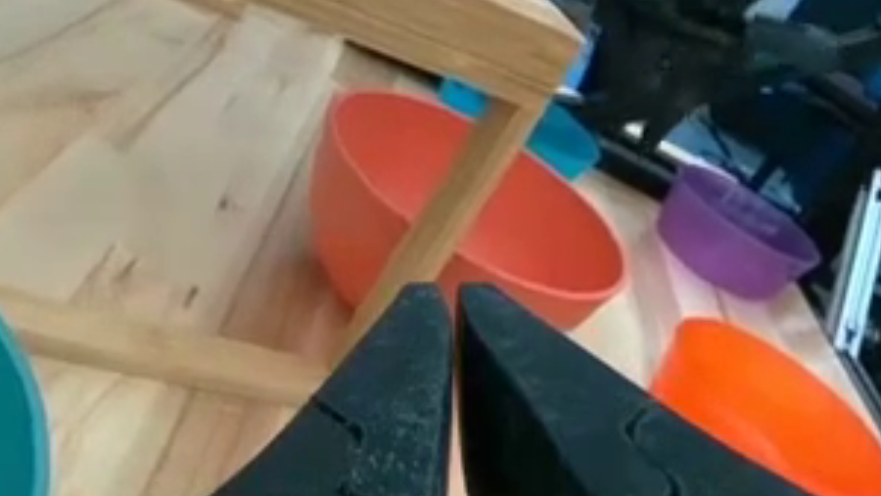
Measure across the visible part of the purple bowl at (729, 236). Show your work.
Real size ≈ 10.9 cm
Edges: (670, 196), (794, 279)
Size in pixels = sqrt((794 - 670)^2 + (279 - 196)^2) = 149 px
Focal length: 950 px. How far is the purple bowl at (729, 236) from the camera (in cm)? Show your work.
Depth = focal length * real size / size in pixels = 950 * 10.9 / 149 = 69.5 cm
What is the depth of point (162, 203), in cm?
44.6
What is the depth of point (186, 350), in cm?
35.3
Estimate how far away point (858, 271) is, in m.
0.748
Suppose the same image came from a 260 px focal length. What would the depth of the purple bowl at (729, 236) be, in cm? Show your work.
Depth = focal length * real size / size in pixels = 260 * 10.9 / 149 = 19.0 cm
